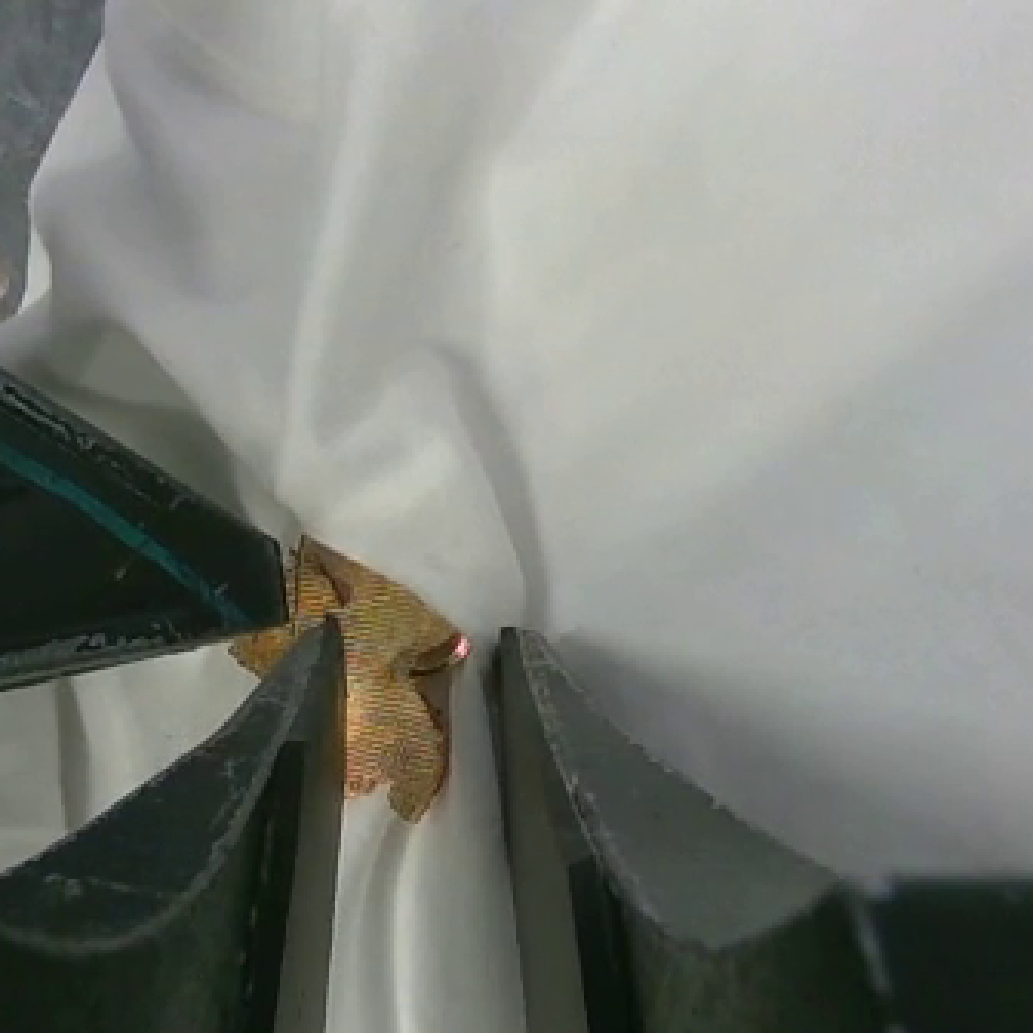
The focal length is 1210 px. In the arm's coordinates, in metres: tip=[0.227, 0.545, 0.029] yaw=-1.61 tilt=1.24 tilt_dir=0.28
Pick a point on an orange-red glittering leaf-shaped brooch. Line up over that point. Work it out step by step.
Orange-red glittering leaf-shaped brooch: at (401, 653)
Spot straight below the gripper: (468, 661)
Gap right in the image: about -0.009 m
Gap up in the image: about 0.002 m
Image right, in the arm's axes = (cos(yaw), sin(yaw)) = (cos(-1.61), sin(-1.61)) = (-0.039, -0.999)
Image up, in the arm's axes = (-sin(yaw), cos(yaw)) = (0.999, -0.039)
Move = gap right * image right + gap up * image up = -0.009 * (-0.039, -0.999) + 0.002 * (0.999, -0.039) = (0.002, 0.009) m
Target = tip + move = (0.227, 0.545) + (0.002, 0.009) = (0.229, 0.554) m
Distance to move = sqrt(0.002^2 + 0.009^2) = 0.009 m
Lined up before moving (within 0.02 m)? 0.009 < 0.02, so yes
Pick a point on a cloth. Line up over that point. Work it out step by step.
Cloth: at (791, 222)
Spot straight below the gripper: (468, 661)
Gap right in the image: about 0.048 m
Gap up in the image: about 0.046 m
Image right, in the arm's axes = (cos(yaw), sin(yaw)) = (cos(-1.61), sin(-1.61)) = (-0.039, -0.999)
Image up, in the arm's axes = (-sin(yaw), cos(yaw)) = (0.999, -0.039)
Move = gap right * image right + gap up * image up = 0.048 * (-0.039, -0.999) + 0.046 * (0.999, -0.039) = (0.044, -0.050) m
Target = tip + move = (0.227, 0.545) + (0.044, -0.050) = (0.271, 0.495) m
Distance to move = sqrt(0.044^2 + (-0.050)^2) = 0.067 m
Lined up before moving (within 0.02 m)? 0.067 >= 0.02, so no
